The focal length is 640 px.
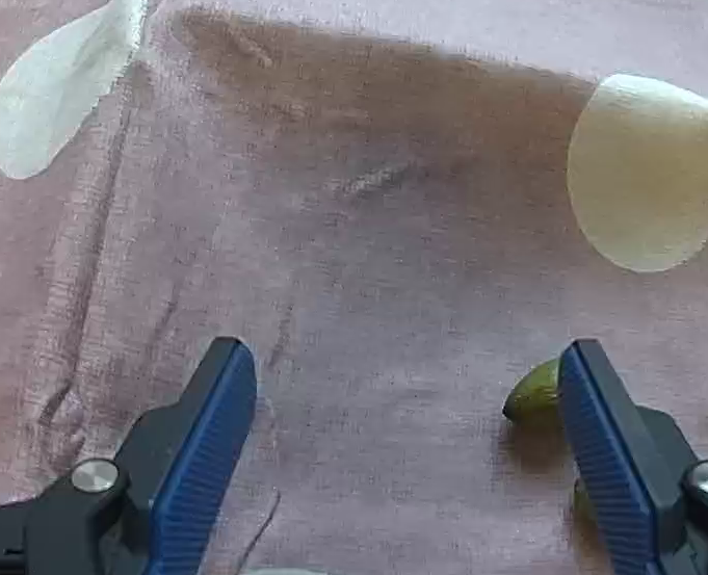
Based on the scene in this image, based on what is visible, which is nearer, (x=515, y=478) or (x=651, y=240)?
(x=515, y=478)

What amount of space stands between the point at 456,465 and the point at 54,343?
104 millimetres

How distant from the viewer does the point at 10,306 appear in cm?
13.7

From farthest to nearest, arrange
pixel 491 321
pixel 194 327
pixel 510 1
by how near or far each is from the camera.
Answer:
pixel 510 1 → pixel 491 321 → pixel 194 327

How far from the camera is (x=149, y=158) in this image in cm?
15.2

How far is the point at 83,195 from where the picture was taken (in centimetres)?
14.2

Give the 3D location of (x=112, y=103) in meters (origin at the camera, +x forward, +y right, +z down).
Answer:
(0.149, -0.062, -0.045)

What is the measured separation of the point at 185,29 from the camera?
164 millimetres

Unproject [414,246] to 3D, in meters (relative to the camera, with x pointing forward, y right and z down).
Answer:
(0.176, 0.017, -0.011)

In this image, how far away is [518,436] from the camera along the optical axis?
0.555 ft

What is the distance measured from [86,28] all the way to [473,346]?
16.1 cm

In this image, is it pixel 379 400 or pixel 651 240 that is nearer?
pixel 379 400

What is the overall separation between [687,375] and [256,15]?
0.172 meters

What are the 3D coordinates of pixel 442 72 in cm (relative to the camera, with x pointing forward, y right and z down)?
(17.5, 2.5, -6.2)

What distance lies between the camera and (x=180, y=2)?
16.6 cm

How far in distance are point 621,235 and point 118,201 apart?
14.8 cm

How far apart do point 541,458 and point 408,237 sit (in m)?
0.072

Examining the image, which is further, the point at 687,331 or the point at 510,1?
the point at 510,1

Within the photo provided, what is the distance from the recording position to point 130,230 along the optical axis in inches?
5.74

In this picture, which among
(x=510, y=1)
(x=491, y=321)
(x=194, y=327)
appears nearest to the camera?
(x=194, y=327)

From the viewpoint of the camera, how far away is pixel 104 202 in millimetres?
143

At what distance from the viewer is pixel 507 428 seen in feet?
0.556

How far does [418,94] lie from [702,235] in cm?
10.9
